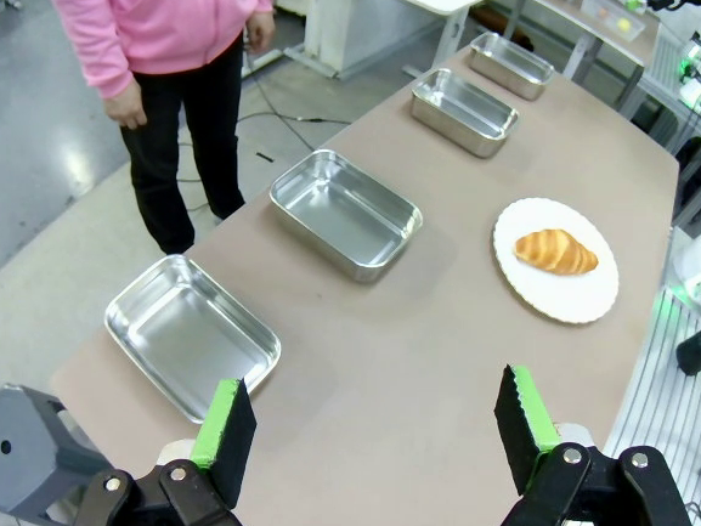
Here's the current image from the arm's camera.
[request] If I'm looking through this camera, how far away is the spot at pixel 147,180?
[reply] 113.3 centimetres
[request] camera to the spot at pixel 366,3 distance pls
[reply] 191.6 centimetres
[request] the depth at the spot at pixel 567,464?
[reply] 8.2 centimetres
[request] In this image, which is closer: the spot at pixel 338,265 or the spot at pixel 560,44?
[reply] the spot at pixel 338,265
[request] For this image, is the camera closer to the spot at pixel 79,67 or not, when compared with the spot at pixel 683,247?
[reply] nope
[request] distance the spot at pixel 567,464 and the spot at pixel 560,44
[reply] 373.2 centimetres
[request] Next, the distance between the spot at pixel 79,67 and the spot at pixel 147,180.
[reply] 175.7 centimetres
